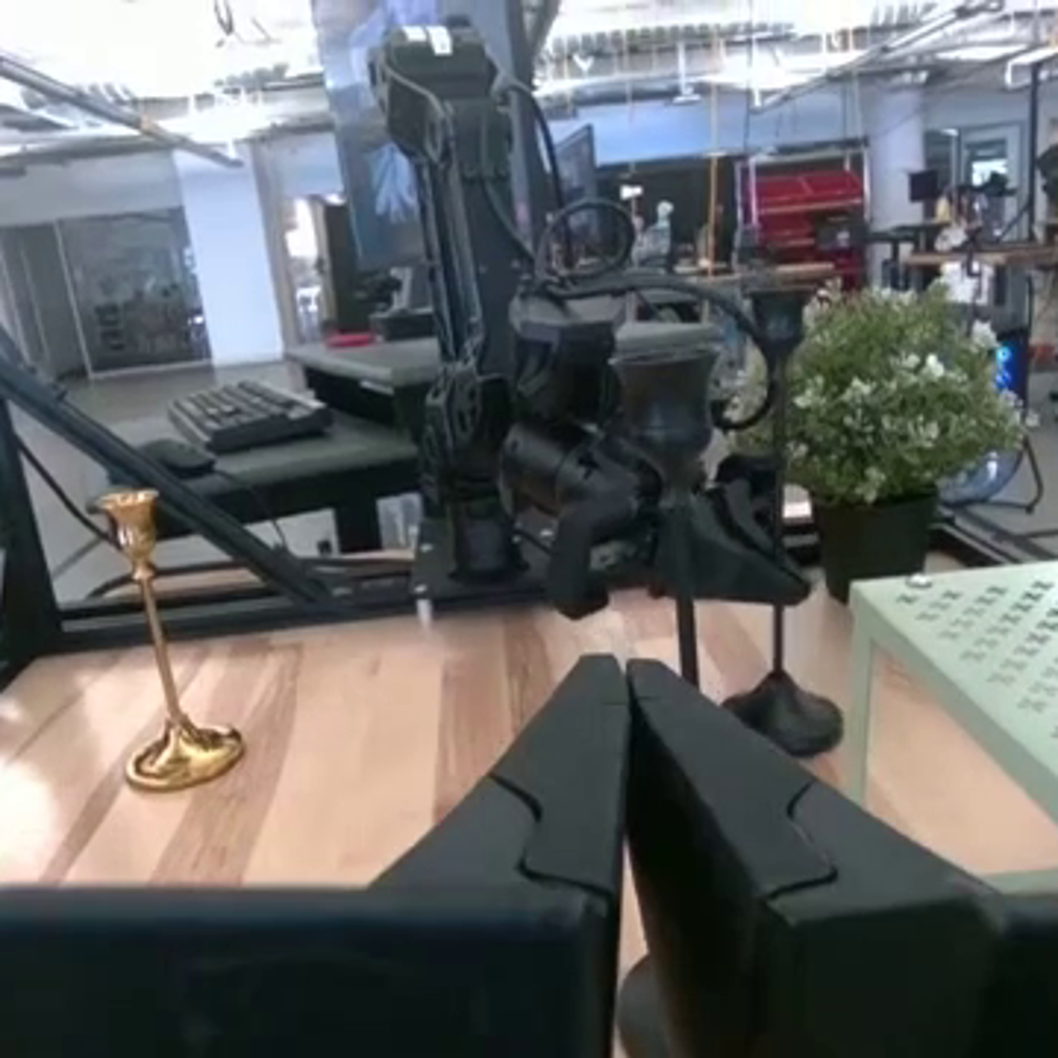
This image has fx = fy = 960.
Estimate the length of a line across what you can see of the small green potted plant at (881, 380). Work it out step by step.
Actual size ≈ 15.6 cm
Endpoints: (853, 298), (930, 519)
Size in the image = √((930 - 853)² + (519 - 298)²) = 234 px
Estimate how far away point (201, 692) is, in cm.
63.7
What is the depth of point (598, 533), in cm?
48.2
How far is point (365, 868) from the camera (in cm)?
43.1
